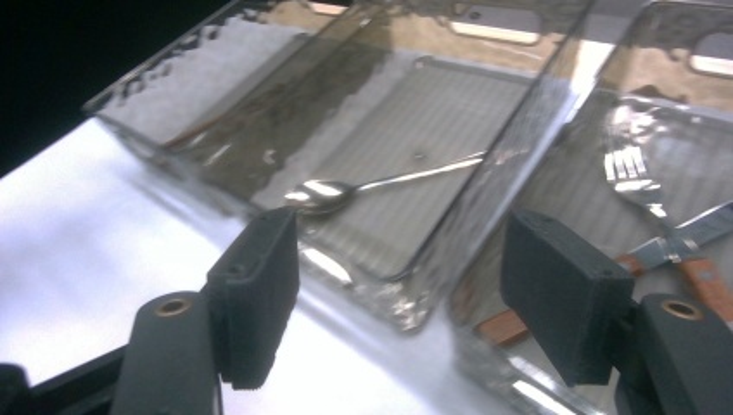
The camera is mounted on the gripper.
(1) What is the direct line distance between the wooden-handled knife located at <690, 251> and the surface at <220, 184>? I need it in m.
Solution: About 0.279 m.
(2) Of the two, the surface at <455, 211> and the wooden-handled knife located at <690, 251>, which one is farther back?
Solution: The wooden-handled knife located at <690, 251>, I'd say.
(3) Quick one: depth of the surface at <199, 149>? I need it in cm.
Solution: I'd say 26.4 cm.
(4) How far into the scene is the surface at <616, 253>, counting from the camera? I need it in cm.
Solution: Somewhere near 22.4 cm.
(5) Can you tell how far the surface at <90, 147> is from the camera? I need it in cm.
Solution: 42.5 cm or so.
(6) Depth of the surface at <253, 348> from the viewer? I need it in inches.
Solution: Somewhere near 2.7 in.
